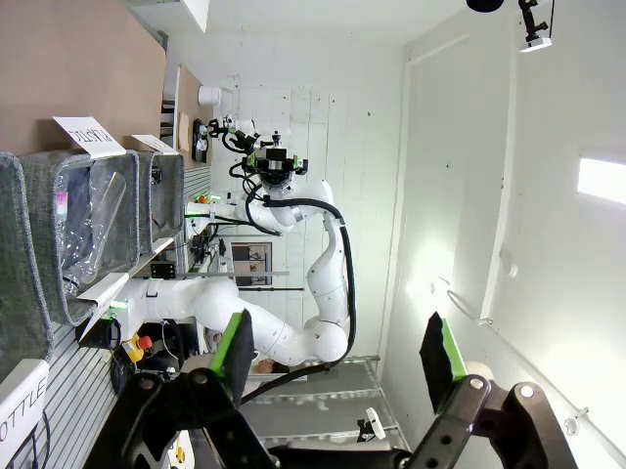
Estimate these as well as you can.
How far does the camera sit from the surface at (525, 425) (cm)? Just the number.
7.7
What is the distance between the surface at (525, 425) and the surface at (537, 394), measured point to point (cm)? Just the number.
1.1
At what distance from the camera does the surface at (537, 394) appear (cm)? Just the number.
8.4
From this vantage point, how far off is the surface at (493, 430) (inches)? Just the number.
3.5
